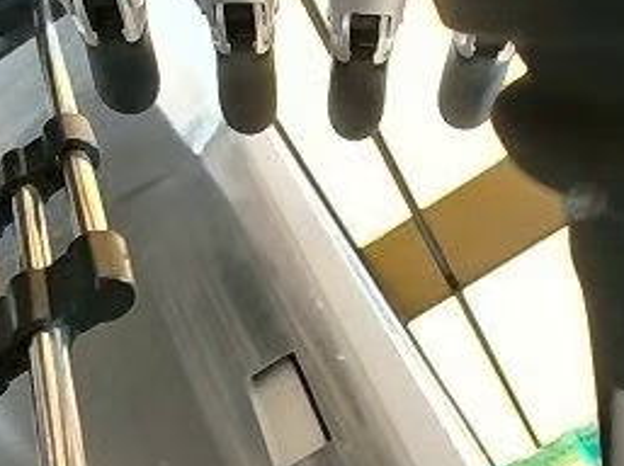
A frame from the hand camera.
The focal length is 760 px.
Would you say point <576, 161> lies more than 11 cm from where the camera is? no
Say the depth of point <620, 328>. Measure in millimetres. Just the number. 66
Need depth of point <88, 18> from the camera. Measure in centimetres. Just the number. 14
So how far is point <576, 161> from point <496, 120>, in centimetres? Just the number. 1
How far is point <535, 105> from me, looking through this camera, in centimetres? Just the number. 6
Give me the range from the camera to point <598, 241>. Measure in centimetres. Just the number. 6
